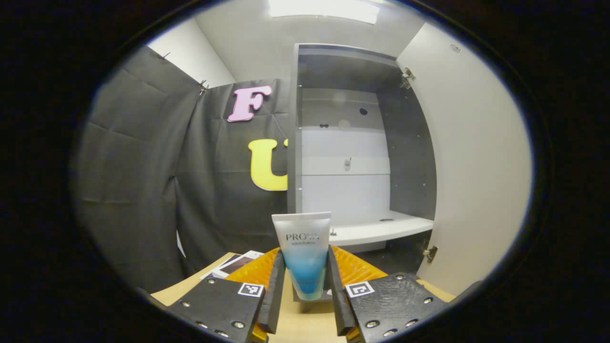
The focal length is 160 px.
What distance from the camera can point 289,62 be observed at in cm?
166.8

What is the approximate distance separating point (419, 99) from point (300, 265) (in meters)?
0.533

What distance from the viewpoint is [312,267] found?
0.119m

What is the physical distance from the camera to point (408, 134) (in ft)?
1.391

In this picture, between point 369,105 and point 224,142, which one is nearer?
point 369,105

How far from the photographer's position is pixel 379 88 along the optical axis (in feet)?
1.853

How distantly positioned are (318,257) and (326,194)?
47.6 cm

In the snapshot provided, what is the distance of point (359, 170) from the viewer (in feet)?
1.942

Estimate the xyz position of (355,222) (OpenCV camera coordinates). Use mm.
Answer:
(162, 174, 437)

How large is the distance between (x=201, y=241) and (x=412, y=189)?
3.667ft

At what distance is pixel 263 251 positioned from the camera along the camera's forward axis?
727mm

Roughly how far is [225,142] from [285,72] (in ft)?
6.448

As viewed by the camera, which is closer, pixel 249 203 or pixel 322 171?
pixel 322 171

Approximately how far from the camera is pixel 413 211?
401 millimetres

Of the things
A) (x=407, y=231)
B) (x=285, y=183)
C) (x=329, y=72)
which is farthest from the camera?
(x=285, y=183)

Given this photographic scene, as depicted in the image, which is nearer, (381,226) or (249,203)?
(381,226)

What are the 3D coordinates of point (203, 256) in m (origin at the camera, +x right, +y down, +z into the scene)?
(-0.648, 0.607, 0.681)

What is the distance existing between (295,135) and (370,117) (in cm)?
51.6

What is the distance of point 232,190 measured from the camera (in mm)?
761

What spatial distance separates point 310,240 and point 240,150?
805mm

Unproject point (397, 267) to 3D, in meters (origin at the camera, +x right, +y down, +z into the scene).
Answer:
(0.321, 0.362, 0.350)

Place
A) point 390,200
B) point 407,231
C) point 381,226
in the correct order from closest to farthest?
point 407,231, point 381,226, point 390,200

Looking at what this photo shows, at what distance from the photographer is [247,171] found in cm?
78.2
